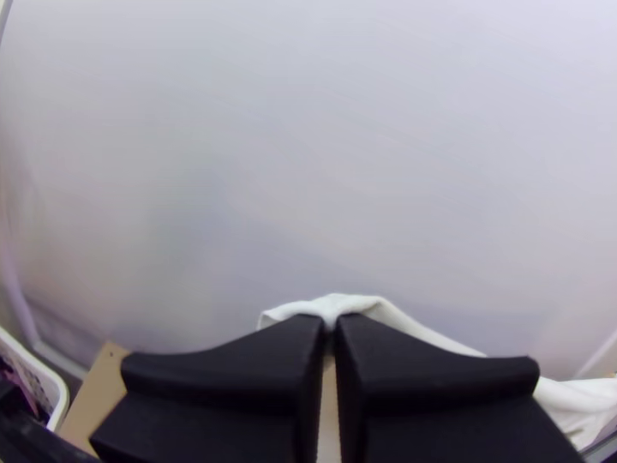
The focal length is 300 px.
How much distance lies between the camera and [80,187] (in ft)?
1.211

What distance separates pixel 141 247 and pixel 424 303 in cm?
48.2

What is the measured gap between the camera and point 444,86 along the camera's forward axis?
0.300 metres

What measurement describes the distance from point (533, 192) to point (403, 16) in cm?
31.7

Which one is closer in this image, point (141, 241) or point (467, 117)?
point (467, 117)

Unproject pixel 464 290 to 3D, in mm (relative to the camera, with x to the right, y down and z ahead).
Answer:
(270, 102, 454)

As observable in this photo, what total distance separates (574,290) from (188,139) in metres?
0.786

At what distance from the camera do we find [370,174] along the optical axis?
362 mm

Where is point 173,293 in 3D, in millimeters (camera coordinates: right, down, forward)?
(-237, 107, 473)

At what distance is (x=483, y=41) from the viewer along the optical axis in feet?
0.860

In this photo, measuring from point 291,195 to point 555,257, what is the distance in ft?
1.615

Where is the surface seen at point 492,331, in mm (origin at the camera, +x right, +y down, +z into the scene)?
(380, 208, 504)

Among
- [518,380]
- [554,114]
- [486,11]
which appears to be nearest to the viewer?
[518,380]

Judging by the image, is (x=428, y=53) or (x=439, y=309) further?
(x=439, y=309)

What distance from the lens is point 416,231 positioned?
401mm

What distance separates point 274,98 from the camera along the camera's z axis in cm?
31.9

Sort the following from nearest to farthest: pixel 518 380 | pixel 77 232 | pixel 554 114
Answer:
pixel 518 380, pixel 554 114, pixel 77 232

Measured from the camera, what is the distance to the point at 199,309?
48.9cm

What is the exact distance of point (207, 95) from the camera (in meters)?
0.316

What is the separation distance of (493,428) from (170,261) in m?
0.477

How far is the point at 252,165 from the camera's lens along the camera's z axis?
0.360 meters

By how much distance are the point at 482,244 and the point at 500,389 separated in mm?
444

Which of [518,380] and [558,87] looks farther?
[558,87]
